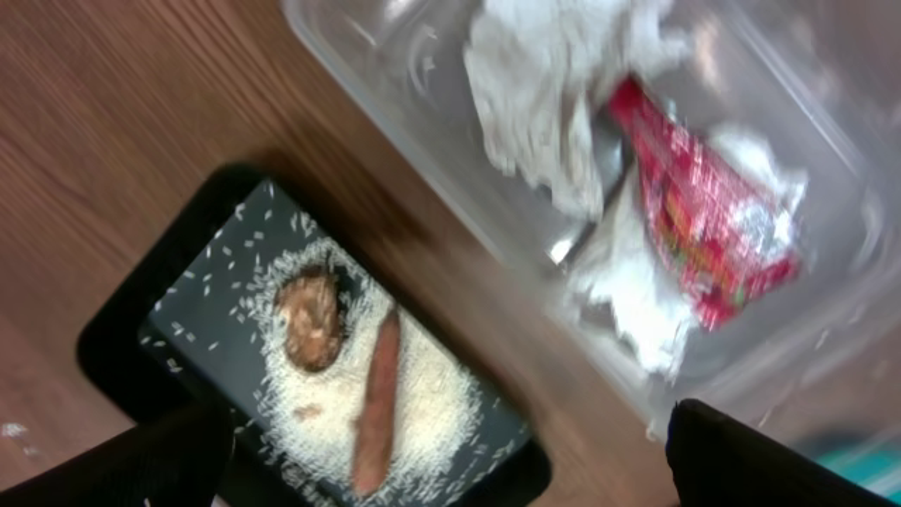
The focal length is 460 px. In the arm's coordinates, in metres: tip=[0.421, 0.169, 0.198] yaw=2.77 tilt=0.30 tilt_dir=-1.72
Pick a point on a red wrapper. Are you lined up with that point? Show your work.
Red wrapper: pixel (718, 227)
Where the gripper would land: (471, 256)
Gap right in the image ~ 0.129 m
Gap up in the image ~ 0.025 m
Image right, in the arm's axes = (cos(yaw), sin(yaw)) = (cos(2.77), sin(2.77)) = (-0.932, 0.363)
Image up, in the arm's axes = (-sin(yaw), cos(yaw)) = (-0.363, -0.932)
Move = gap right * image right + gap up * image up = 0.129 * (-0.932, 0.363) + 0.025 * (-0.363, -0.932) = (-0.129, 0.024) m
Target = tip + move = (0.421, 0.169) + (-0.129, 0.024) = (0.292, 0.193) m
Length of the move = sqrt((-0.129)**2 + 0.024**2) = 0.131 m
Lined up (within 0.02 m)? 0.131 >= 0.02, so no
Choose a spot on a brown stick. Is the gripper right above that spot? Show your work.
Brown stick: pixel (376, 417)
Where the gripper would land: (471, 256)
Gap right in the image ~ -0.058 m
Gap up in the image ~ -0.103 m
Image right, in the arm's axes = (cos(yaw), sin(yaw)) = (cos(2.77), sin(2.77)) = (-0.932, 0.363)
Image up, in the arm's axes = (-sin(yaw), cos(yaw)) = (-0.363, -0.932)
Move = gap right * image right + gap up * image up = -0.058 * (-0.932, 0.363) + (-0.103) * (-0.363, -0.932) = (0.091, 0.075) m
Target = tip + move = (0.421, 0.169) + (0.091, 0.075) = (0.512, 0.244) m
Length of the move = sqrt(0.091**2 + 0.075**2) = 0.118 m
Lined up (within 0.02 m)? 0.118 >= 0.02, so no
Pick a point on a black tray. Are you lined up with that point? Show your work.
Black tray: pixel (148, 385)
Where the gripper would land: (471, 256)
Gap right in the image ~ -0.226 m
Gap up in the image ~ -0.098 m
Image right, in the arm's axes = (cos(yaw), sin(yaw)) = (cos(2.77), sin(2.77)) = (-0.932, 0.363)
Image up, in the arm's axes = (-sin(yaw), cos(yaw)) = (-0.363, -0.932)
Move = gap right * image right + gap up * image up = -0.226 * (-0.932, 0.363) + (-0.098) * (-0.363, -0.932) = (0.246, 0.009) m
Target = tip + move = (0.421, 0.169) + (0.246, 0.009) = (0.667, 0.178) m
Length of the move = sqrt(0.246**2 + 0.009**2) = 0.246 m
Lined up (within 0.02 m)? 0.246 >= 0.02, so no
